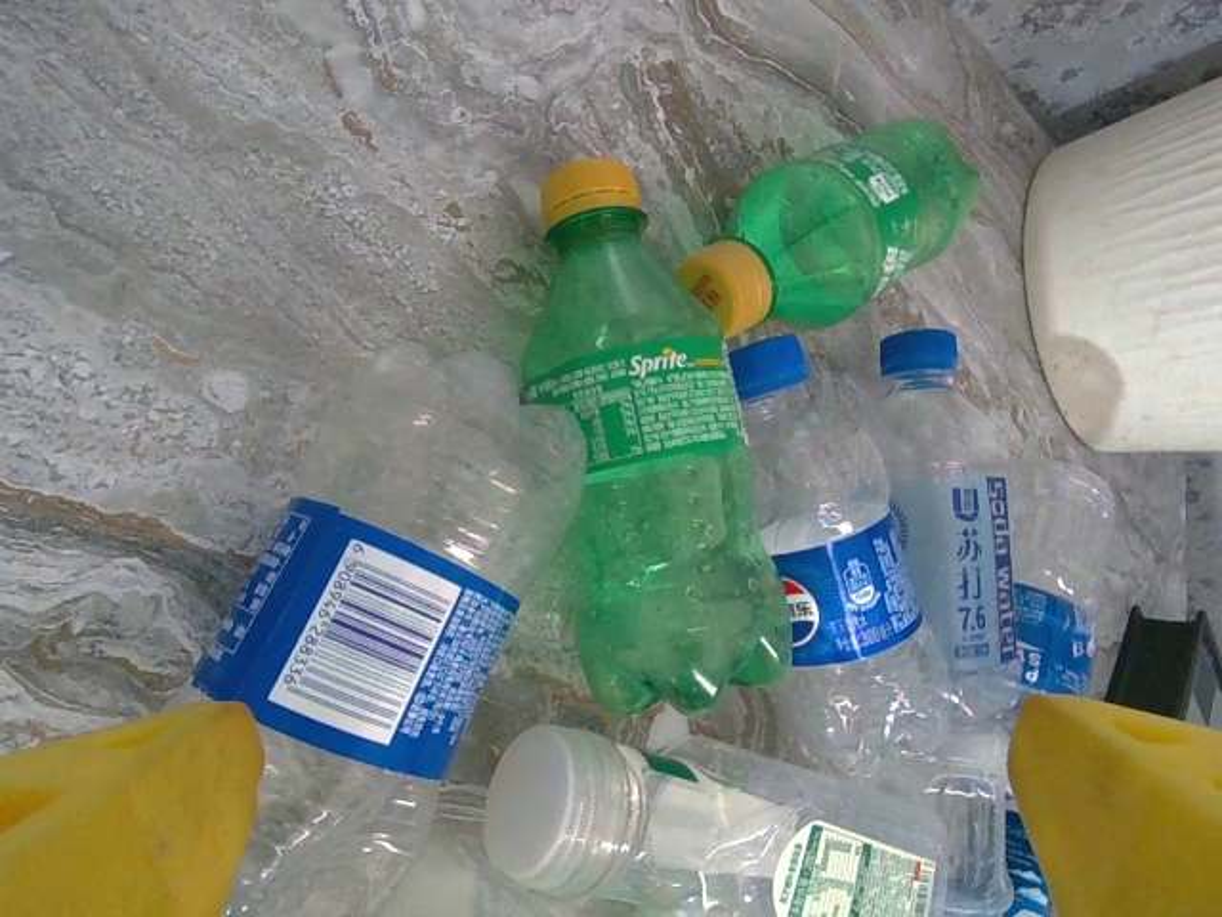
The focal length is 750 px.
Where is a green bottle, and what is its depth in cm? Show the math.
Position in the image: (680, 602)
Endpoints: (570, 165), (702, 709)
Size in pixels = sqrt((702 - 570)**2 + (709 - 165)**2) = 560 px
Actual size ~ 15.7 cm
Depth = focal length * actual size / size in pixels = 750 * 15.7 / 560 = 21.0 cm
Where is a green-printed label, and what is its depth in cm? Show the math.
Position in the image: (646, 402)
Endpoints: (621, 349), (644, 461)
Size in pixels = sqrt((644 - 621)**2 + (461 - 349)**2) = 114 px
Actual size ~ 3.0 cm
Depth = focal length * actual size / size in pixels = 750 * 3.0 / 114 = 19.7 cm
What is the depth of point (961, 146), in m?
0.433
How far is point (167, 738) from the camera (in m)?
0.078
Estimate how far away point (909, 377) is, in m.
0.322
